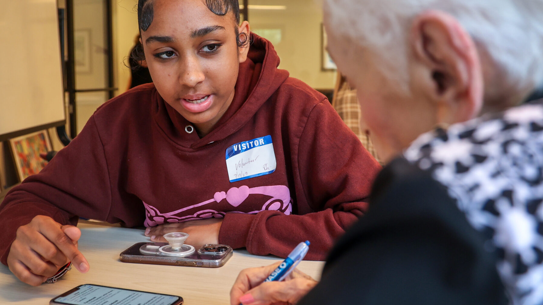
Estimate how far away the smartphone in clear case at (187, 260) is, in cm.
102.5
